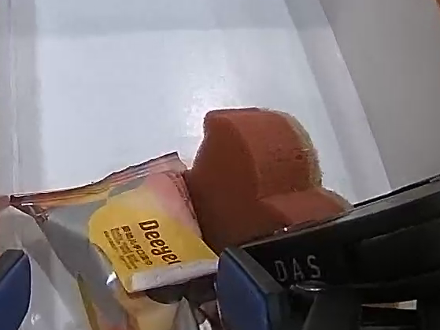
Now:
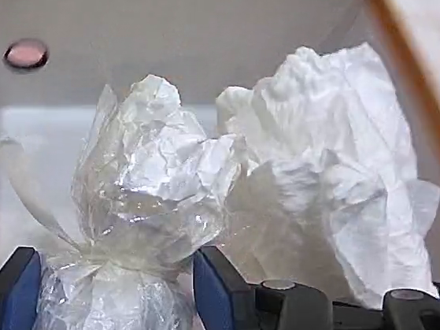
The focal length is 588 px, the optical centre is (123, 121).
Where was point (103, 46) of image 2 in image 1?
out of view
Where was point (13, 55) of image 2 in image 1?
out of view
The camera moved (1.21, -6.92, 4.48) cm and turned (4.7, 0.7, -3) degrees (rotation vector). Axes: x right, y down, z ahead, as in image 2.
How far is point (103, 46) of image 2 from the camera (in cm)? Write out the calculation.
In image 1: out of view, so can't triangulate
Depth by eye ≈ 30.8 cm
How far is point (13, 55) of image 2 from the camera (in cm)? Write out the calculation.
In image 1: out of view, so can't triangulate
Depth by eye ≈ 30.6 cm
